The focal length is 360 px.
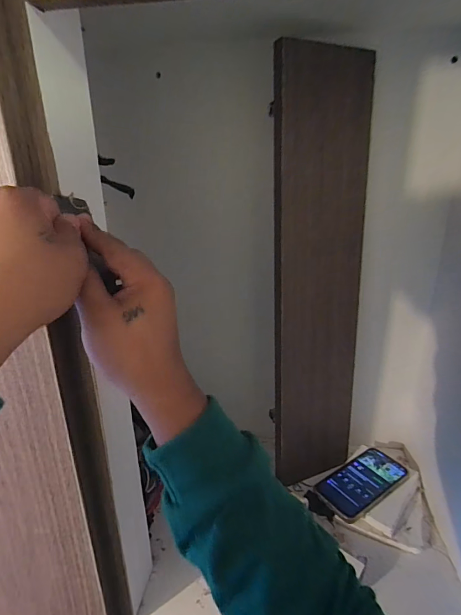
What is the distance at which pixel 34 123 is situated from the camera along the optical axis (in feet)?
0.853

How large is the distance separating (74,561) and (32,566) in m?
0.054

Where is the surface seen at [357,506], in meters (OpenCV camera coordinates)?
(0.198, 0.312, 0.565)

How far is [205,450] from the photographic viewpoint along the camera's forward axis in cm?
26.9

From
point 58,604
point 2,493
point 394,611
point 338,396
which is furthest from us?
point 338,396

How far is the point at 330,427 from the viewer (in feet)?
2.116

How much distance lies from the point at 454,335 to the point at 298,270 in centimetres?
25.4

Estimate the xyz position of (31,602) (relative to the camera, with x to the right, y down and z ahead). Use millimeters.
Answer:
(-236, 351, 429)

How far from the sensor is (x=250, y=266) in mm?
647

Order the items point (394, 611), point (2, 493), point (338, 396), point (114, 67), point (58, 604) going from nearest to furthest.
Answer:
point (2, 493), point (58, 604), point (394, 611), point (114, 67), point (338, 396)

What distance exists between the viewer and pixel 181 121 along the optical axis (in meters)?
0.601

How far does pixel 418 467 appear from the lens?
0.664 m

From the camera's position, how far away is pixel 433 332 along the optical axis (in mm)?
606

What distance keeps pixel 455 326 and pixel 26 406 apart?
567 mm

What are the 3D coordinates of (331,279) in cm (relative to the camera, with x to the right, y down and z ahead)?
(15.8, -4.4, 56.7)

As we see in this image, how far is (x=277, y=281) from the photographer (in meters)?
0.547

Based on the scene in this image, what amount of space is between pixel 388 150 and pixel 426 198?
114 mm

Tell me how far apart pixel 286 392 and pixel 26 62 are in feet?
1.684

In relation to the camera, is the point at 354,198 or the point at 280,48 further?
the point at 354,198

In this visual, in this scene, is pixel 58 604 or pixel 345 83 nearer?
pixel 58 604

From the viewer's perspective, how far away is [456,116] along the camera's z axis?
0.542 metres

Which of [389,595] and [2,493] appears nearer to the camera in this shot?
[2,493]

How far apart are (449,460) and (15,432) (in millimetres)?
583
